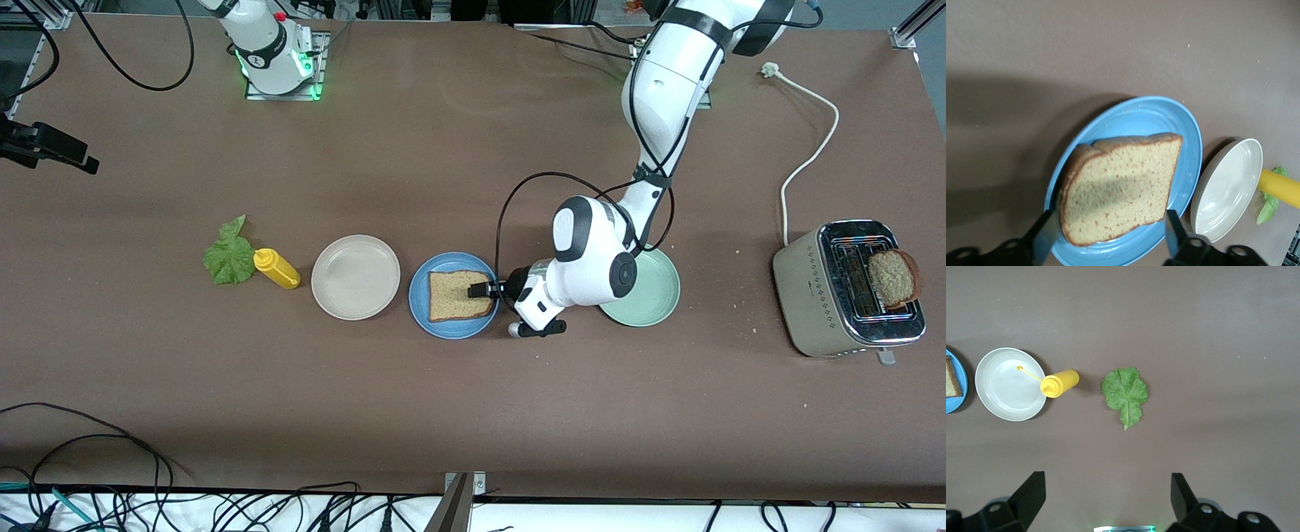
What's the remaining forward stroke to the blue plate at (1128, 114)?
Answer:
2.1 inches
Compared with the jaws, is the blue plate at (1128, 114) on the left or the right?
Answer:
right
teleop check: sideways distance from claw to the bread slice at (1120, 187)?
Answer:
right: 0.2 inches
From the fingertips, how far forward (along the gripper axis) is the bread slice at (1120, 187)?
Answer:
1.8 inches
